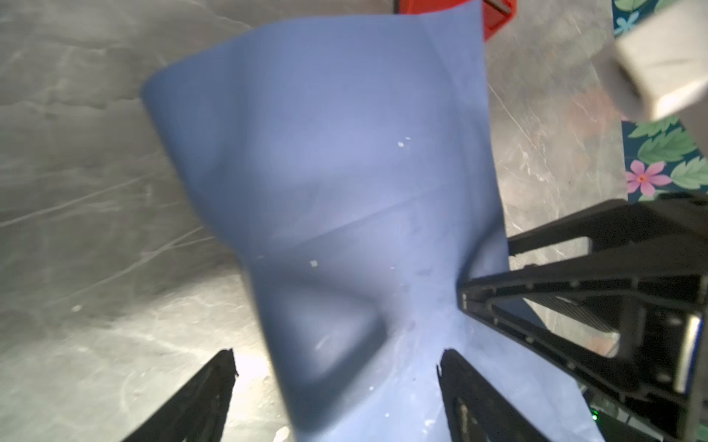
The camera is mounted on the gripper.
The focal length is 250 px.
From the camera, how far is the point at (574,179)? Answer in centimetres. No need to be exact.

The point at (574,179) sits about 35 centimetres away.

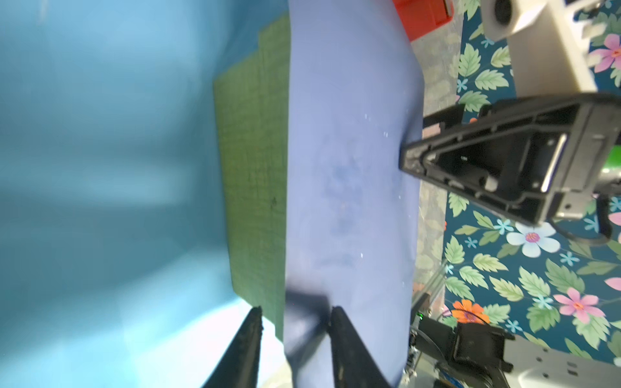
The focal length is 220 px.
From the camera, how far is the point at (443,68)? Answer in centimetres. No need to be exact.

The point at (443,68) sits about 47 centimetres away.

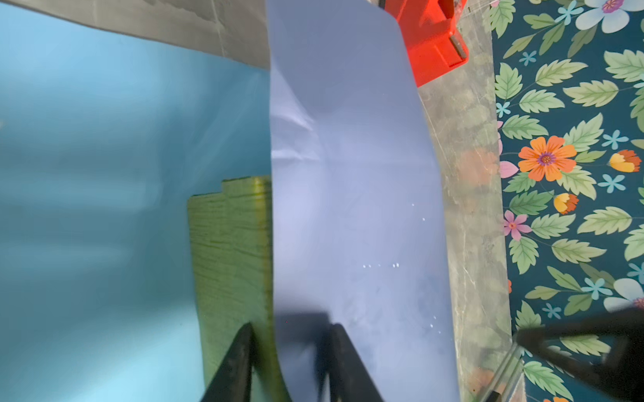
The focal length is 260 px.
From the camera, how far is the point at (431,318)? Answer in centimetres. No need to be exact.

The point at (431,318) sits about 15 centimetres away.

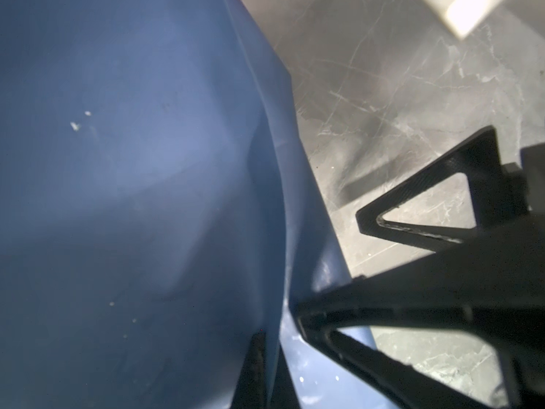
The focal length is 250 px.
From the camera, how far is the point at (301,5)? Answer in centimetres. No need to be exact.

The point at (301,5) sits about 16 centimetres away.

